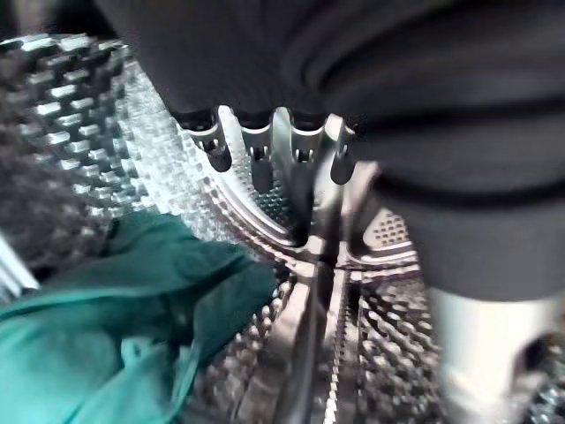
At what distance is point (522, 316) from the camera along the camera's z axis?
84 mm

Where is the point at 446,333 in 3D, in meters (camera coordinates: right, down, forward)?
(0.057, 0.038, 0.100)

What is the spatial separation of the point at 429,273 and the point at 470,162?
0.043 m

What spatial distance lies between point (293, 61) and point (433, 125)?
3.6 cm

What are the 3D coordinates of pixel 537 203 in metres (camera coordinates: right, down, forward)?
(0.057, -0.006, 0.064)

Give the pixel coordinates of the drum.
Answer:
(353, 345)

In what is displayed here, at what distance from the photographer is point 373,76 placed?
61 millimetres

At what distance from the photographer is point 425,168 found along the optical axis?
70 mm

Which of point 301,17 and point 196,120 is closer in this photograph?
point 301,17

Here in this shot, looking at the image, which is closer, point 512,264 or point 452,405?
point 512,264

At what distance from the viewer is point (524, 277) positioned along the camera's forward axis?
0.250 feet

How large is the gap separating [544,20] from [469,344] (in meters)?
0.093

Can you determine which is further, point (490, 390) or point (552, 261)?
point (490, 390)

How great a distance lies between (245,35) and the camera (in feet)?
0.201

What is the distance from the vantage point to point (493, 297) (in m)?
0.083

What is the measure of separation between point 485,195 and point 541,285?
3.5cm

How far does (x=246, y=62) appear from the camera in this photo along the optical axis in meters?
0.071

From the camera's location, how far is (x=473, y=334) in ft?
0.303
